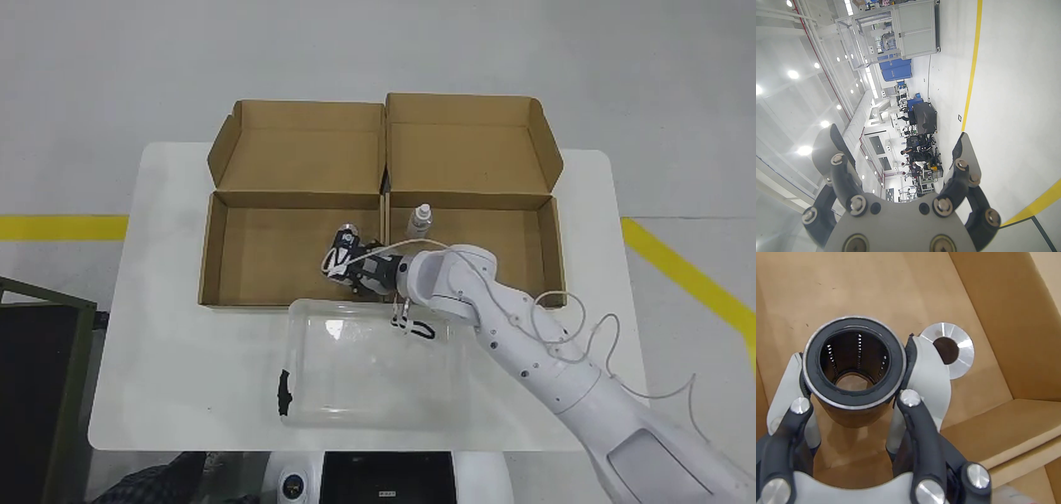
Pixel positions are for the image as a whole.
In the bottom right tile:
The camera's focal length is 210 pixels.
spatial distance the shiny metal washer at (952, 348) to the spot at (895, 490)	0.10 meters
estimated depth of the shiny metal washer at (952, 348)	0.14 meters
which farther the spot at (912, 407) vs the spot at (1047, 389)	the spot at (1047, 389)
